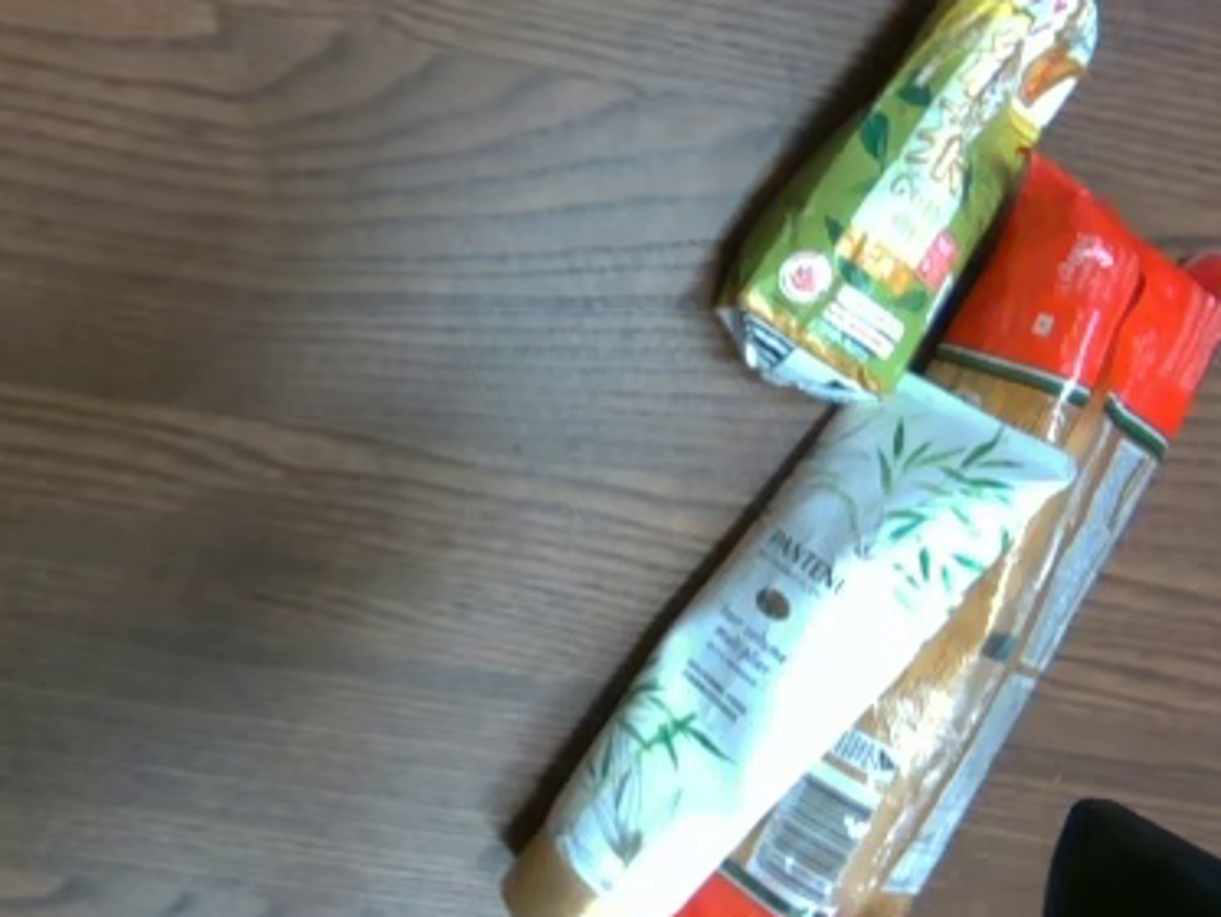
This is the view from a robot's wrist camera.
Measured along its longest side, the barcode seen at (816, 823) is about 1.5 inches.
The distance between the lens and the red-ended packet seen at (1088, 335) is 12.1 inches.
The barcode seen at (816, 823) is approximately 1.0 inches in width.
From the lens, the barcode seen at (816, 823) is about 12.9 inches away.
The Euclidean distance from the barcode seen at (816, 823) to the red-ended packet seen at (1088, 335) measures 6.5 inches.
